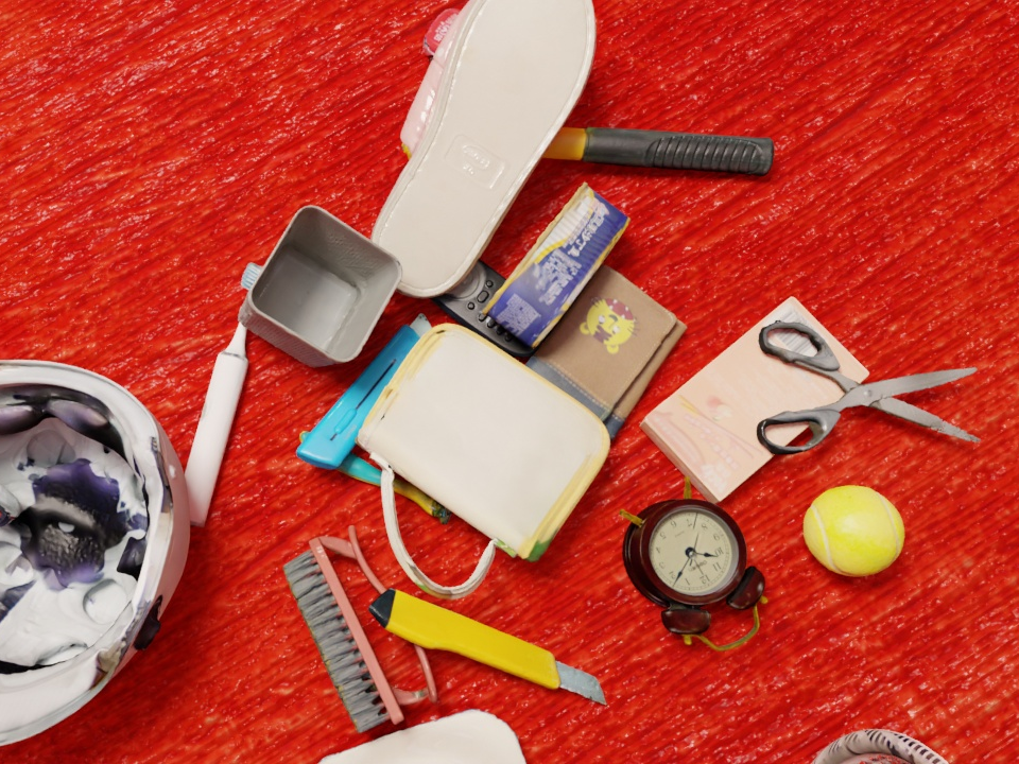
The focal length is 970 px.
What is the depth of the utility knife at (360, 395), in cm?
76.7
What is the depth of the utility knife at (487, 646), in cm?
70.4
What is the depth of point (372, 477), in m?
0.745
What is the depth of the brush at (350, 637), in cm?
71.5
